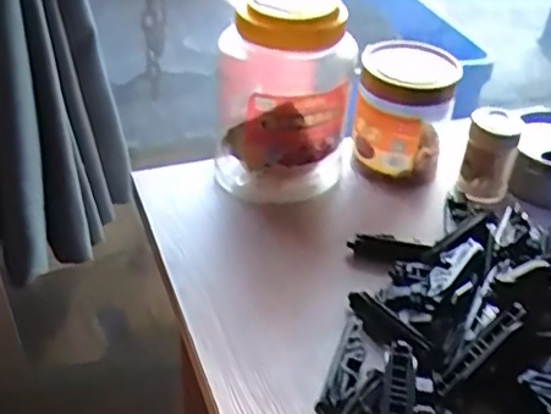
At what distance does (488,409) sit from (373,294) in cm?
12.5

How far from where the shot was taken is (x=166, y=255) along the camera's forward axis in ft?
1.79

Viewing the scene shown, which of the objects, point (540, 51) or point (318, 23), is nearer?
point (318, 23)

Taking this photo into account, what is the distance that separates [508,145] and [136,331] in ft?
3.01

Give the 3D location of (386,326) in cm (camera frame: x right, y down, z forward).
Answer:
(7.6, 8.1, 46.7)

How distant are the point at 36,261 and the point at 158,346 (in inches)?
28.39

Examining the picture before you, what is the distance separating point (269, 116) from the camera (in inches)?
22.00

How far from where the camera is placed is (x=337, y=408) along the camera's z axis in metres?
0.42

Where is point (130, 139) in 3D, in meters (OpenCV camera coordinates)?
(-0.251, -0.116, 1.197)

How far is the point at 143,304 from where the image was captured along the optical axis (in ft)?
4.20

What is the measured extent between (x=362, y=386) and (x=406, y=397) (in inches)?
1.14

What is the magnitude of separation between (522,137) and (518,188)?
52 millimetres

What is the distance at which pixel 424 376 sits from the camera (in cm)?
43.4

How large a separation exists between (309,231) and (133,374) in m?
0.85

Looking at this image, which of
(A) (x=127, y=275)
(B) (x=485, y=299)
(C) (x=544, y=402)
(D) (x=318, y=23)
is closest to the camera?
(C) (x=544, y=402)

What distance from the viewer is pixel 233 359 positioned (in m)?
0.47

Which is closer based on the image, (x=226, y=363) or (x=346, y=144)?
(x=226, y=363)

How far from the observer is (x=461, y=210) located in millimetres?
597

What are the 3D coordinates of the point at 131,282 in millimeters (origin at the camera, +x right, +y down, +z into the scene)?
(-264, 139, 1275)

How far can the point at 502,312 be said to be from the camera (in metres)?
0.44

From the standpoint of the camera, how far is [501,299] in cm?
44.8

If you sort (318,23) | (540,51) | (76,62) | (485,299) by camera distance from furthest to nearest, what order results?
(540,51) → (76,62) → (318,23) → (485,299)

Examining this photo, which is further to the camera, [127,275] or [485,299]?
[127,275]
